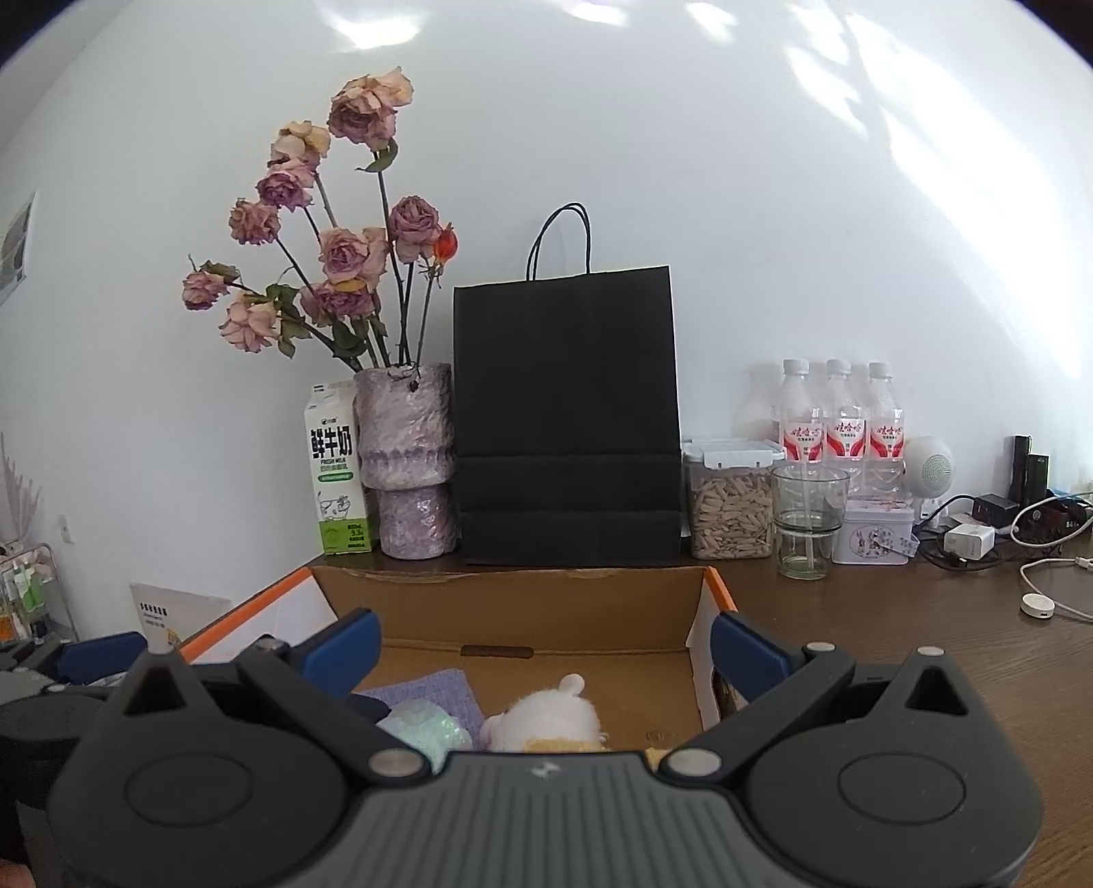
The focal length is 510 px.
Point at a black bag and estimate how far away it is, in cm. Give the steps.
Location: (567, 411)
Endpoints: (454, 386), (675, 383)
Apparent size = √((675 - 454)² + (386 - 383)²) = 221 px
Physical size ≈ 24.5 cm
Distance = focal length · physical size / apparent size = 510 · 24.5 / 221 = 56.5 cm
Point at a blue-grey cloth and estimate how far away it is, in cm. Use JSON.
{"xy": [445, 688], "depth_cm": 32.3}
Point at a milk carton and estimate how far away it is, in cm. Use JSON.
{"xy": [347, 522], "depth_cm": 64.7}
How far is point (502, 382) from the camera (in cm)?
55.7
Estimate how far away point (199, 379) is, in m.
0.761
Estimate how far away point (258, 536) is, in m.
0.802
